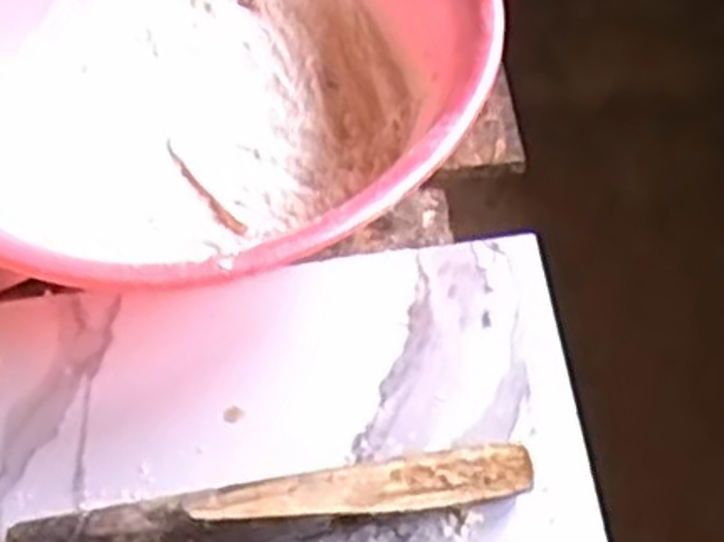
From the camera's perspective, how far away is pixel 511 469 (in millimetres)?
633

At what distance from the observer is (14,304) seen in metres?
0.727

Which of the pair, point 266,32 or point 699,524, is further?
point 699,524

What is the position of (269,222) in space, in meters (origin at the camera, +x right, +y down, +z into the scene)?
(-0.066, -0.035, 0.759)

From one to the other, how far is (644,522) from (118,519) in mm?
979

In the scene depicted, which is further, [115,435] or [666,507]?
[666,507]

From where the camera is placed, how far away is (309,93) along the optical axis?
82.2cm

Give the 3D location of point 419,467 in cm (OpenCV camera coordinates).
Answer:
(3.5, 11.8, 63.5)

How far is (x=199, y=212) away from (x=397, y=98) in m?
0.172

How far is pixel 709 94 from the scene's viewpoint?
1879mm

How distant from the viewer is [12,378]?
0.702 m

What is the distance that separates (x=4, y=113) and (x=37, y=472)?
26.5 cm

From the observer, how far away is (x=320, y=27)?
0.857 meters

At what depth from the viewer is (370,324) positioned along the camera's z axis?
708 millimetres

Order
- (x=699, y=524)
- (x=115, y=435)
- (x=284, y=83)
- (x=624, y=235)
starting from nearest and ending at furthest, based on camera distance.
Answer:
(x=115, y=435), (x=284, y=83), (x=699, y=524), (x=624, y=235)

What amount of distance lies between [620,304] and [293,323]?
3.391 feet

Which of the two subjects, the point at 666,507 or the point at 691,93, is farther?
the point at 691,93

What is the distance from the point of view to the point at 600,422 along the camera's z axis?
4.991 feet

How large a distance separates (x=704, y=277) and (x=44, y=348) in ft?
4.034

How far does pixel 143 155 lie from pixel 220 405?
20.9cm

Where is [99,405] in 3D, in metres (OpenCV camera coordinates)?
(-0.168, 0.086, 0.688)

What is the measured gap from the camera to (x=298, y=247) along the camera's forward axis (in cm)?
61.7

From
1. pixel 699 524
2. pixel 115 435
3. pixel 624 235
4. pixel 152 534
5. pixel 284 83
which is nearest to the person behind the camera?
pixel 152 534
